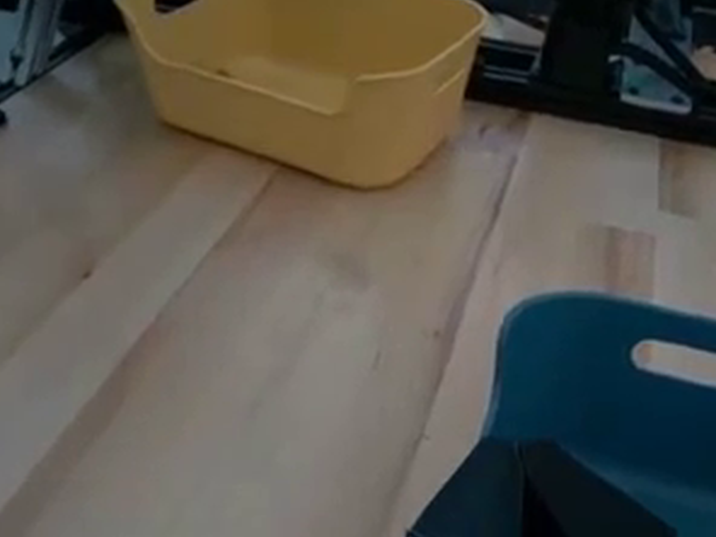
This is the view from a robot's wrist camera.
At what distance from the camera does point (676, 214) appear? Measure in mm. approx. 469 mm
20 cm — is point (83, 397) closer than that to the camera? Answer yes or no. no
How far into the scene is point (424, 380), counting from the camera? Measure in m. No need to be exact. approx. 0.35 m
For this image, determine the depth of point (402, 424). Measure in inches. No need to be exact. approx. 13 in
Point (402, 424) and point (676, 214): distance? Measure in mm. approx. 246 mm
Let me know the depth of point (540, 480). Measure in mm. approx. 87 mm
